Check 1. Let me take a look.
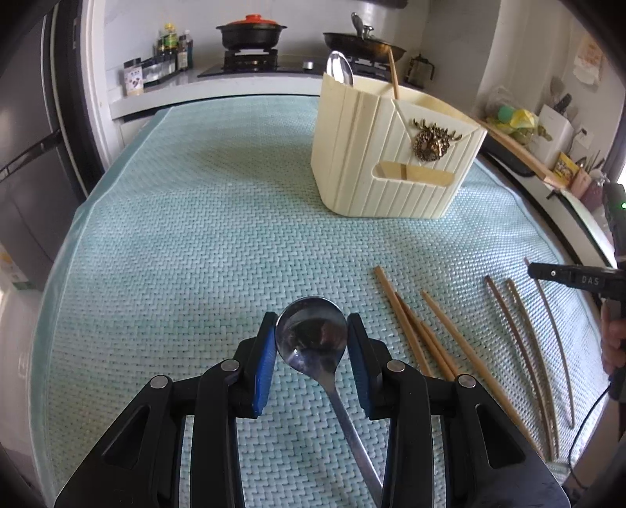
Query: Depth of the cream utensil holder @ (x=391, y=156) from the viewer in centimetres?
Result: Approximately 18.8 centimetres.
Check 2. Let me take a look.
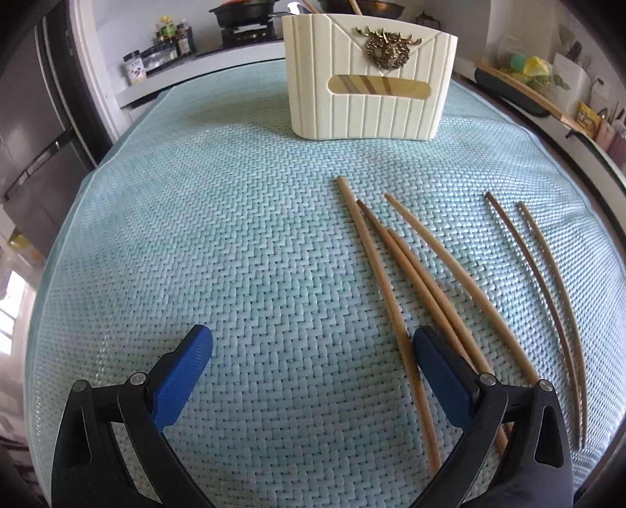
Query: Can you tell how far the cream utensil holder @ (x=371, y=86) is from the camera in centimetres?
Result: About 16.8 centimetres from the camera.
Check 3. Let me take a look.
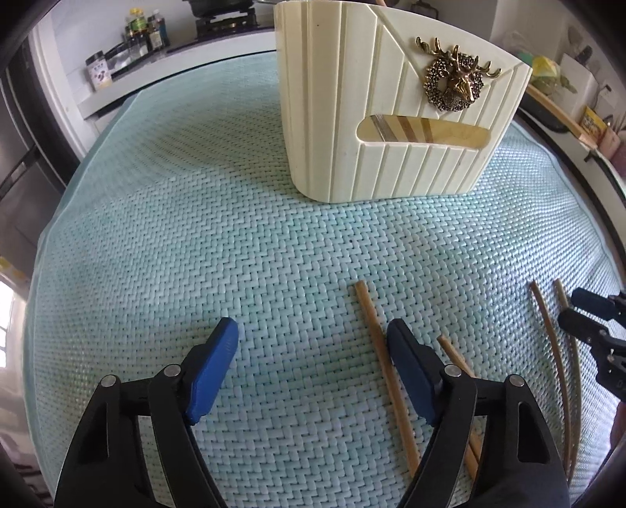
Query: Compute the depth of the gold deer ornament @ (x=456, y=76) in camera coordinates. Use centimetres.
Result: 7.6 centimetres or so.
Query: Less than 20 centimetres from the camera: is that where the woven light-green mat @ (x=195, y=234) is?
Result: Yep.
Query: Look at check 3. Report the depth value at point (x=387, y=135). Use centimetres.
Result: It's roughly 11.6 centimetres from the lens.
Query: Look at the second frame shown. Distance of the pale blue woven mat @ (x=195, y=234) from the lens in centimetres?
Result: That's 15.7 centimetres.
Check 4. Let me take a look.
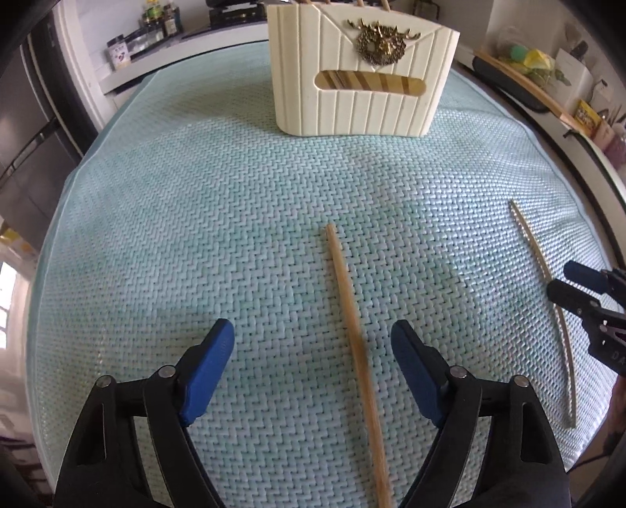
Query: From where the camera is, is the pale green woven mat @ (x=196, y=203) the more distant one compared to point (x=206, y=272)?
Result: Yep.
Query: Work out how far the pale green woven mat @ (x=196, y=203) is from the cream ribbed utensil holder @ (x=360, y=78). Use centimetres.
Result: roughly 16.6 centimetres
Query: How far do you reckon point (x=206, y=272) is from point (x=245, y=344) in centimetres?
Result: 5.3 centimetres
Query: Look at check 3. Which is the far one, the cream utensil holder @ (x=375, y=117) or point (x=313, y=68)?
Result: The cream utensil holder @ (x=375, y=117) is deeper.
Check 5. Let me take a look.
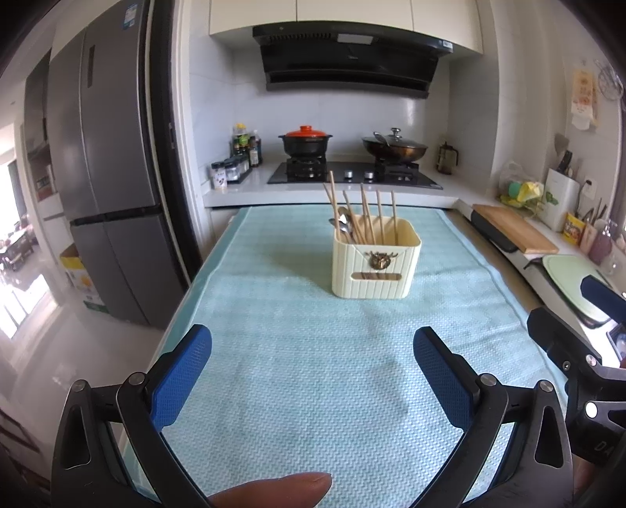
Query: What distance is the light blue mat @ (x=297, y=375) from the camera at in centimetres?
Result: Its depth is about 33.8 centimetres.
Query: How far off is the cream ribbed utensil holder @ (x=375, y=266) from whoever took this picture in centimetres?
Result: The camera is 42.3 centimetres from the cream ribbed utensil holder @ (x=375, y=266).
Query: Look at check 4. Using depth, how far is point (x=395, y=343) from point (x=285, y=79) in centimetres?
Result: About 19.9 centimetres apart.
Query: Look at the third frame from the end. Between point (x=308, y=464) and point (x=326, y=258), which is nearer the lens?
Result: Point (x=308, y=464), I think.
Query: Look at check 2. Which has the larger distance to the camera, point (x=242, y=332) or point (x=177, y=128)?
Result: I'd go with point (x=177, y=128).
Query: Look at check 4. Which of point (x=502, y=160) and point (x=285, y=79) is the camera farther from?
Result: I think point (x=502, y=160).
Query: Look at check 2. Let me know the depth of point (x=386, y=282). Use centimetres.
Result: Looks like 12.8 centimetres.
